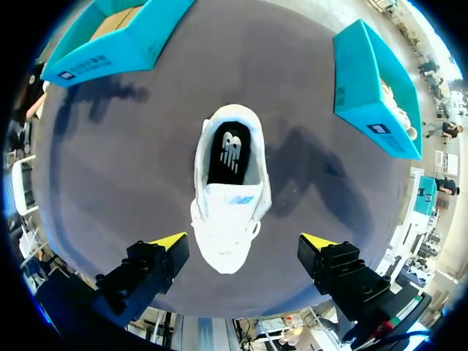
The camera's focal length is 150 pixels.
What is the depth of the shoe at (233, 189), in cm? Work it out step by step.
Physical span ≈ 8.7 cm
Endpoints: (195, 189), (270, 189)
Apparent span = 270 - 195 = 75 px
Depth = focal length * physical span / apparent span = 150 * 8.7 / 75 = 17.4 cm
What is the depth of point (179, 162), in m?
0.254
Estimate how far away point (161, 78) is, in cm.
21.6
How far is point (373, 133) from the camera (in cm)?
28.8
